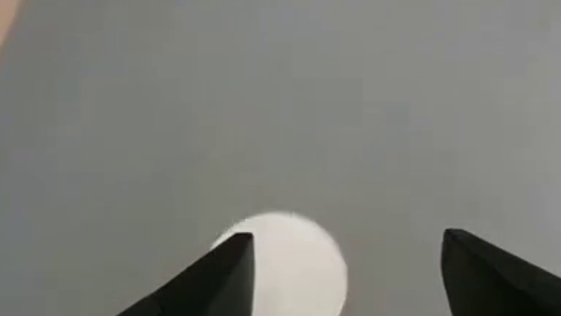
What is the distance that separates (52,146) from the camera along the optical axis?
23.9 cm

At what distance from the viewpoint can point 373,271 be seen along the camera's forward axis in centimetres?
20.6

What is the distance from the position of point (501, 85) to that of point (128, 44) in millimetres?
205

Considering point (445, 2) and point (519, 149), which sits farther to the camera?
point (445, 2)

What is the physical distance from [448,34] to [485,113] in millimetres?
56

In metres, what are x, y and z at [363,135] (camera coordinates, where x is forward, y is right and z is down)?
(0.240, 0.042, -0.011)

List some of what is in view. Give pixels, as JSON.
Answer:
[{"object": "cap", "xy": [279, 284]}]

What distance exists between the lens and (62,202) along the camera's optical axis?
0.225m

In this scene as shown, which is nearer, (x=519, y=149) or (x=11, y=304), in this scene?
(x=11, y=304)

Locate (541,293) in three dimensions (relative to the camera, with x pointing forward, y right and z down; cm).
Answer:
(7.1, 4.1, 2.1)

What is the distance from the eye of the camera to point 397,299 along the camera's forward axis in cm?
20.0

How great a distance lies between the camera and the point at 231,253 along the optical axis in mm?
92

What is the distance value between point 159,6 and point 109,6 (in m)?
0.028

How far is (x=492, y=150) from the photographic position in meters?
0.235

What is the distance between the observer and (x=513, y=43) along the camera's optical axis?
26.8 centimetres

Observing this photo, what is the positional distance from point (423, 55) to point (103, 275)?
198 mm

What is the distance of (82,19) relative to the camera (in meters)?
0.279

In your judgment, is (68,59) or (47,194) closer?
(47,194)
